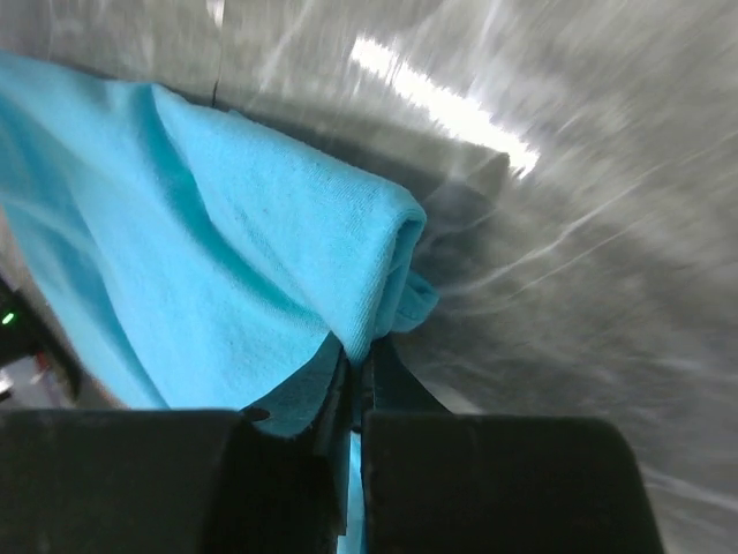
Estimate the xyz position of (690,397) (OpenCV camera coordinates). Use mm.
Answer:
(69, 27, 99)

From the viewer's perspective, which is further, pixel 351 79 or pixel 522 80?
pixel 351 79

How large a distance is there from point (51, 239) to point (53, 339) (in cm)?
32.7

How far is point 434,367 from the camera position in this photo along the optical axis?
144mm

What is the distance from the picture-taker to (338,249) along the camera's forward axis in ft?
0.37

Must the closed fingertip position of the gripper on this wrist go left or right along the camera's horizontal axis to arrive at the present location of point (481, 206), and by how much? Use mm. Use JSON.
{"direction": "right", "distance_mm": 31}

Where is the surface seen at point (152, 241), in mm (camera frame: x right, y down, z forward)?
(-89, -13, 178)

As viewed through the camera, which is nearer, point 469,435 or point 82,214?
point 469,435

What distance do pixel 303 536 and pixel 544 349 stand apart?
0.08 m

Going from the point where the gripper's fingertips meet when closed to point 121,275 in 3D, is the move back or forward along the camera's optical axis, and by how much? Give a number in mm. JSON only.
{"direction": "forward", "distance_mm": 52}

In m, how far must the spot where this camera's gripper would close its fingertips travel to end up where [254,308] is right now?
0.04

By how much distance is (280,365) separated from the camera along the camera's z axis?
15.6cm

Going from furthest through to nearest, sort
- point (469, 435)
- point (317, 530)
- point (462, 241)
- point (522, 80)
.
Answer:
point (462, 241) > point (522, 80) > point (317, 530) > point (469, 435)

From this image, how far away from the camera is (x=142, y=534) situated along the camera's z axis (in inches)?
1.13

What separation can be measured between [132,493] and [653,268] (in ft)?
0.32

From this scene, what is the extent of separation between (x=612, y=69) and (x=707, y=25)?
0.047 ft

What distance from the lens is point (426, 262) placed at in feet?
0.42

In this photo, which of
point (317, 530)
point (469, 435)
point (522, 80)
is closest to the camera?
point (469, 435)

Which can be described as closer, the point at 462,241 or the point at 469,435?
the point at 469,435

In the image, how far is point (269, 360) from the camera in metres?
0.16

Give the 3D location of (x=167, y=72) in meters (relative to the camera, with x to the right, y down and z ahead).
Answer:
(-0.077, -0.074, 0.165)

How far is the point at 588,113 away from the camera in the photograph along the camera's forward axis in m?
0.09

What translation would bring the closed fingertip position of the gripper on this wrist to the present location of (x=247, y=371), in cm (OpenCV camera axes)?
(-4.3, 1.7, 1.8)

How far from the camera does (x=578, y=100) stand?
0.09 metres

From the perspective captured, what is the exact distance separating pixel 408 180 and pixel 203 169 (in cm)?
6.6

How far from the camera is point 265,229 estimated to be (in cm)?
13.0
